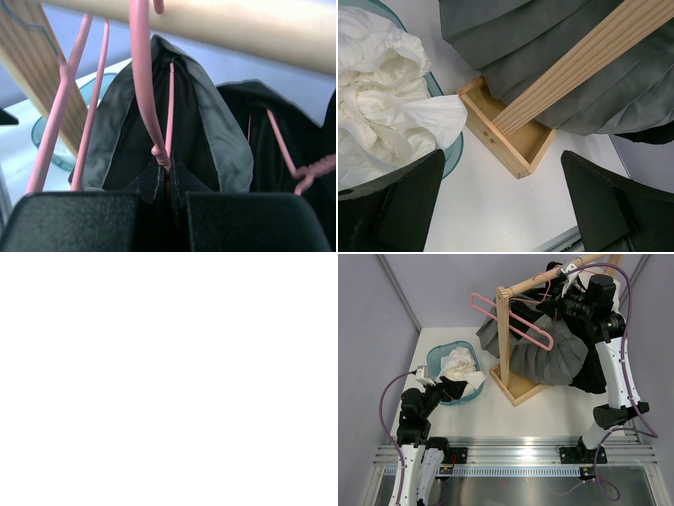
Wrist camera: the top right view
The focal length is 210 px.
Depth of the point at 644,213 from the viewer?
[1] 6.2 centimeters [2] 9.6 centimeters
[1]
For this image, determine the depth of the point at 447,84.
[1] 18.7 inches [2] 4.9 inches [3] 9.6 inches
[1]
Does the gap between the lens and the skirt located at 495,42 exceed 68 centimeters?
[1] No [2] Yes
[1]
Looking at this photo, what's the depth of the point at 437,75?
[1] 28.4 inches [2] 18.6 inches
[2]
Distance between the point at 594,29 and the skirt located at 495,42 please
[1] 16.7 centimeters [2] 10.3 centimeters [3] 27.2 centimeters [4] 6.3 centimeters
[1]
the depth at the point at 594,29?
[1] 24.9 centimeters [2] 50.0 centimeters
[1]
